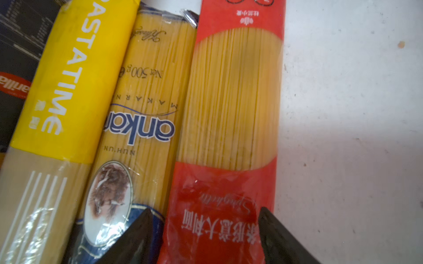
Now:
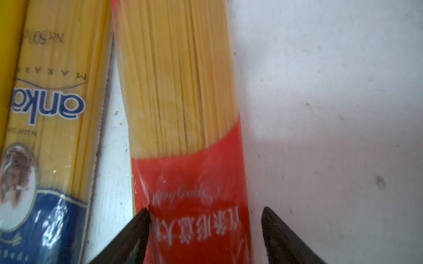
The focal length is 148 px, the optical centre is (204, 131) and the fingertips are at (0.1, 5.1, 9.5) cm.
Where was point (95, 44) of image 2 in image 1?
[186, 81]
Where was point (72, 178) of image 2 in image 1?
[160, 195]
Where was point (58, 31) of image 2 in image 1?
[157, 68]
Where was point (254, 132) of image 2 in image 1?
[315, 160]
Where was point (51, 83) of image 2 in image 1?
[150, 110]
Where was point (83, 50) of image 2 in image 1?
[177, 85]
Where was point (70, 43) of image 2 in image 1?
[166, 79]
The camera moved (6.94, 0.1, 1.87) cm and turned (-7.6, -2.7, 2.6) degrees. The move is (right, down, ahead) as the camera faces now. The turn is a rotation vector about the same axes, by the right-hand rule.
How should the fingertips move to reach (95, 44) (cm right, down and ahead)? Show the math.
Match in image 1: (186, 81)
Lens distortion: small
Corrected for the turn = (186, 81) rotated by (7.6, 2.7, -2.6) degrees = (189, 59)
Shift in x = 189 − 95 = 94 px
Pixels from centre = 189 − 204 = -15 px
Depth = (focal length × move right − pixels from centre × move ahead) ÷ shift = (148 × 6.94 − (-15) × 1.87) ÷ 94 = (1027.12 − (-28.05)) ÷ 94 = 1055.17 ÷ 94 = 11.2 cm
Right of the camera ≈ -8.2 cm
Down from the camera ≈ -6.1 cm
Offset = (right, down, depth) − fingertips = (-8.2, -6.1, 11.2) − (0.1, 5.1, 9.5) = (-8.3, -11.2, 1.7) cm
Between the fingers? no
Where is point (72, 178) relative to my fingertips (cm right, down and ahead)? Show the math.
Match in image 1: (160, 195)
Lens distortion: small
Corrected for the turn = (160, 195) rotated by (7.6, 2.7, -2.6) degrees = (172, 174)
Shift in x = 172 − 72 = 100 px
Pixels from centre = 172 − 204 = -32 px
Depth = (focal length × move right − pixels from centre × move ahead) ÷ shift = (148 × 6.94 − (-32) × 1.87) ÷ 100 = (1027.12 − (-59.84)) ÷ 100 = 1086.96 ÷ 100 = 10.9 cm
Right of the camera ≈ -9.8 cm
Down from the camera ≈ 3.2 cm
Offset = (right, down, depth) − fingertips = (-9.8, 3.2, 10.9) − (0.1, 5.1, 9.5) = (-9.9, -1.9, 1.4) cm
Between the fingers? no
